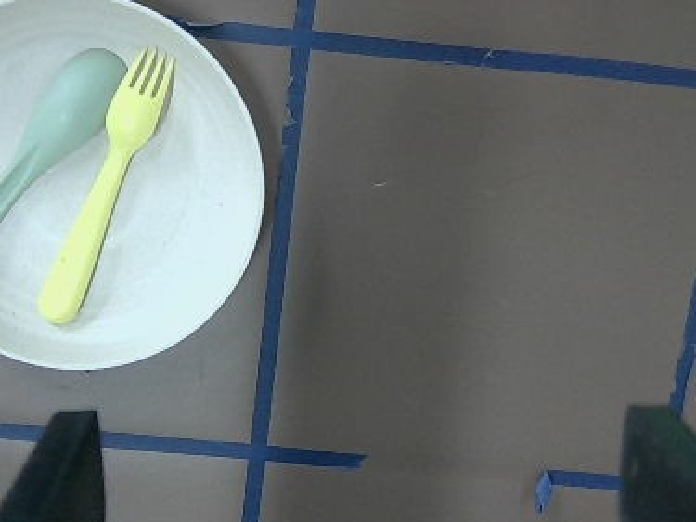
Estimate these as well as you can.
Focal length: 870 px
How far forward until the jaws are level with the fork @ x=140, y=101, in mm? Answer: 297 mm
How far forward until the jaws are level with the plate @ x=180, y=242, in mm? Answer: 312 mm
How far forward until the jaws are level with the spoon, in mm? Answer: 297 mm
What's the horizontal offset of the fork from the tool tip in this view, in mm? Answer: 99 mm to the left
What horizontal-and-vertical displacement aligns the gripper with the spoon, in mm? Answer: 135 mm to the left / 33 mm up
left or right for the plate @ x=180, y=242 Answer: left
Is the fork higher or lower than the gripper's aim point in the wrist camera, and by what distance, in mm? Answer: 39 mm up
